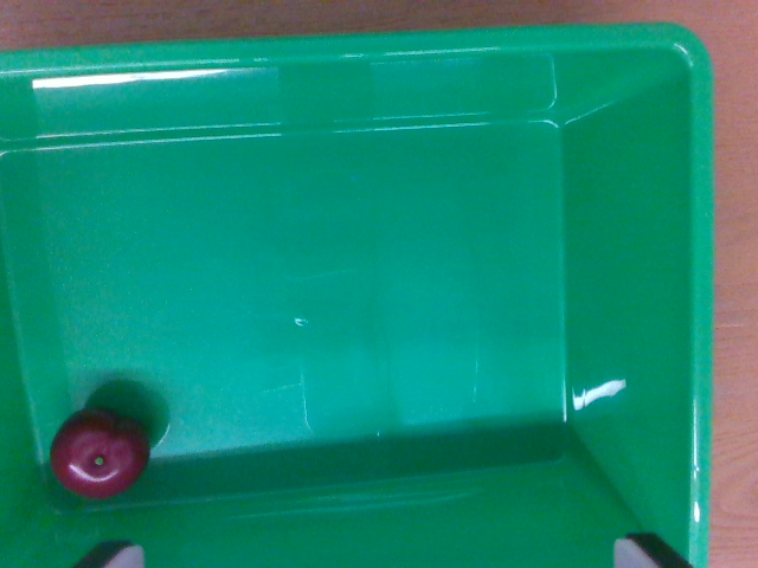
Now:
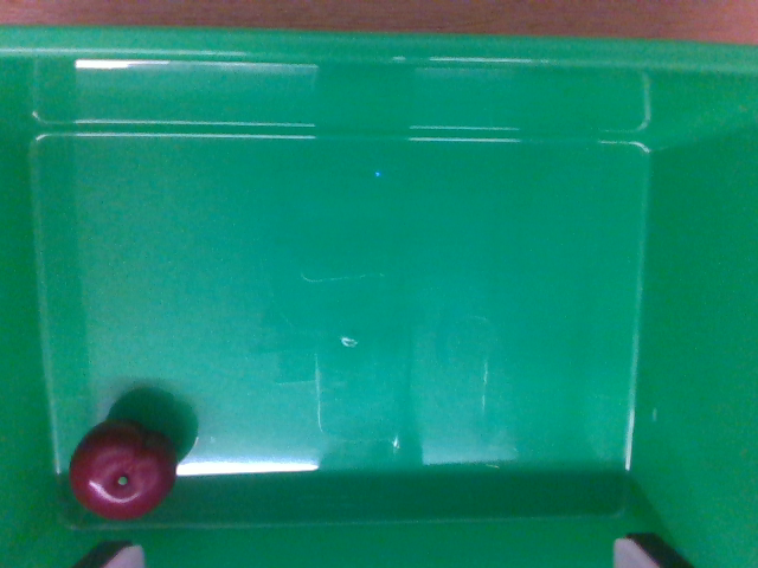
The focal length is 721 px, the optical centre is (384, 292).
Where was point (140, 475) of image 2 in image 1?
[115, 454]
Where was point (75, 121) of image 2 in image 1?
[36, 136]
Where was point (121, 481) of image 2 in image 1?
[98, 461]
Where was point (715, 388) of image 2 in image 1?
[626, 335]
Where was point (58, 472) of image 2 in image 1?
[42, 462]
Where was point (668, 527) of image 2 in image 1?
[602, 466]
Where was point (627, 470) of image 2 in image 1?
[564, 420]
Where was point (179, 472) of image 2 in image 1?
[154, 454]
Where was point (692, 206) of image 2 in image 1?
[596, 173]
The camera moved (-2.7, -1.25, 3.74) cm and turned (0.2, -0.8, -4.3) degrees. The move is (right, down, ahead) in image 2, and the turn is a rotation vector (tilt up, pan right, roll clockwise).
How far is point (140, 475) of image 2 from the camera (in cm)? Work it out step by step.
Match in image 1: (115, 454)
Lens distortion: small
With the camera's turn undone = (115, 454) rotated by (-0.2, 0.8, 4.3) degrees = (115, 436)
Parallax in y = 436 - 475 = -39 px
Pixels from centre = 436 - 292 = 144 px
Depth = (focal length * move down - pixels from centre * move ahead) / parallax = (721 * (-1.25) - 144 * 3.74) / (-39) = (-901.25 - 538.56) / (-39) = -1439.81 / (-39) = 36.9 cm
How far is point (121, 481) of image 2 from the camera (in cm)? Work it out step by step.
Match in image 1: (98, 461)
Lens distortion: small
With the camera's turn undone = (98, 461) rotated by (-0.2, 0.8, 4.3) degrees = (97, 441)
Parallax in y = 441 - 481 = -40 px
Pixels from centre = 441 - 292 = 149 px
Depth = (focal length * move down - pixels from centre * move ahead) / parallax = (721 * (-1.25) - 149 * 3.74) / (-40) = (-901.25 - 557.26) / (-40) = -1458.51 / (-40) = 36.5 cm
